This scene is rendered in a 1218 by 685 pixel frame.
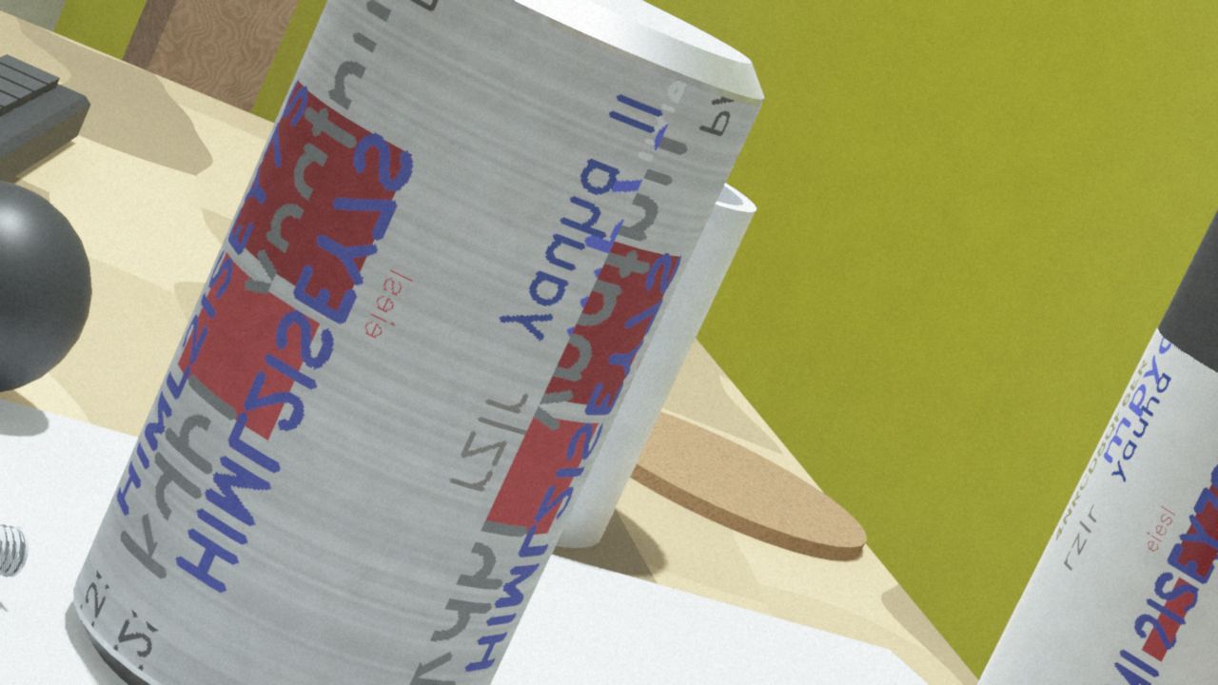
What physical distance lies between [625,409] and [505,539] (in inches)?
7.21

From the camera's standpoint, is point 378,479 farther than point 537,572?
No

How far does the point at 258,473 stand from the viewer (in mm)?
392

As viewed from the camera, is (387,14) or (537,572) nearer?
(387,14)

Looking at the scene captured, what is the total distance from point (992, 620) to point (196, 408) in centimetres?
315.5

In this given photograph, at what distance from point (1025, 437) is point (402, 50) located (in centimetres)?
316.3

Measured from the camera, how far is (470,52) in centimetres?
37.9

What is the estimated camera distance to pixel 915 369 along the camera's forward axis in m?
3.601

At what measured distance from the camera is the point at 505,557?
404 millimetres

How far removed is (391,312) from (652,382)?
0.205 m

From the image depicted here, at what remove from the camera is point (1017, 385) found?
3.507 m

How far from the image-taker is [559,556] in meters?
0.584

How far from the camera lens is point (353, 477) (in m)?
0.390

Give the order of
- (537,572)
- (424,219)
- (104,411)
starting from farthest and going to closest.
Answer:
(104,411) → (537,572) → (424,219)

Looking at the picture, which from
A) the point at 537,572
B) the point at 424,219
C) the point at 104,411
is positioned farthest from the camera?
the point at 104,411

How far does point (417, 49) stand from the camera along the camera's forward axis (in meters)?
0.383

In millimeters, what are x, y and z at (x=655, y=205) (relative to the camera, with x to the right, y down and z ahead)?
(7, -20, 392)

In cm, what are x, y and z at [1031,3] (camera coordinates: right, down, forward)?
(55.5, -44.6, 356.5)

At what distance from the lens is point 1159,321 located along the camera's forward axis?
339.9 centimetres

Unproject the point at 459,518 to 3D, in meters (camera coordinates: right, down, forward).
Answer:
(-0.022, 0.026, 0.395)

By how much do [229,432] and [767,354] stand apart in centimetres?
336.2

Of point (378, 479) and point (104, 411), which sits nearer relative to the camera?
point (378, 479)

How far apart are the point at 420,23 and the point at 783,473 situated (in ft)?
1.261
